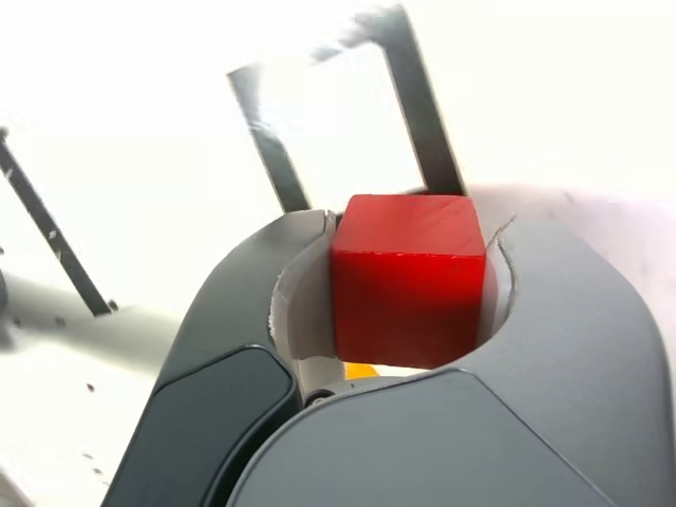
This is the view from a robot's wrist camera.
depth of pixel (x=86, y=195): 27.2 cm.
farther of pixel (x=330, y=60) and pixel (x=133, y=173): Pixel (x=133, y=173).
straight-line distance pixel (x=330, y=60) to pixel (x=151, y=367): 26.2 cm.
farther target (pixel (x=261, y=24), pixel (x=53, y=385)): Pixel (x=53, y=385).
